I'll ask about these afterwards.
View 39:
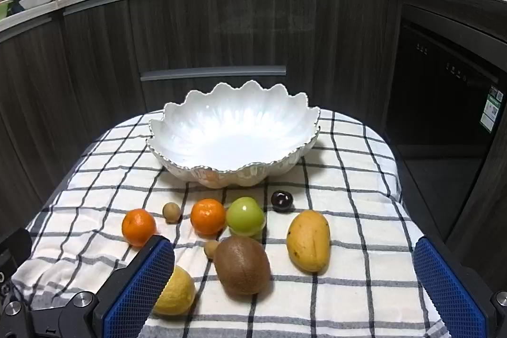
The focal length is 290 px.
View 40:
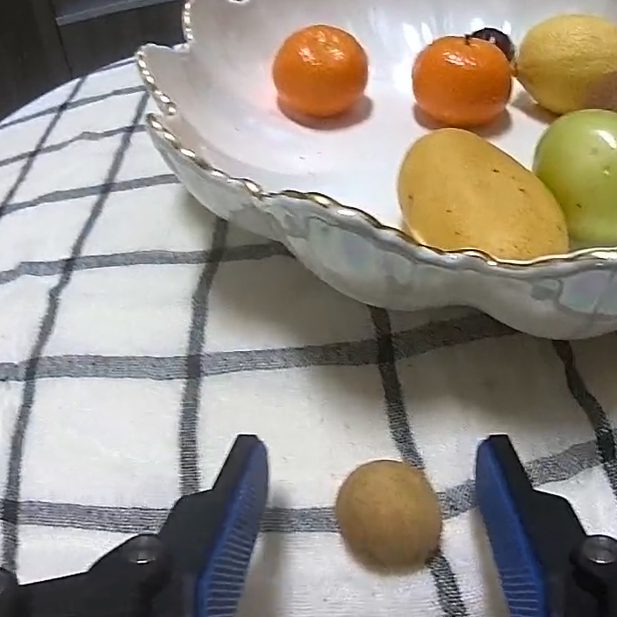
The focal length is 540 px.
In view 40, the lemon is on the right.
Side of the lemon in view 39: left.
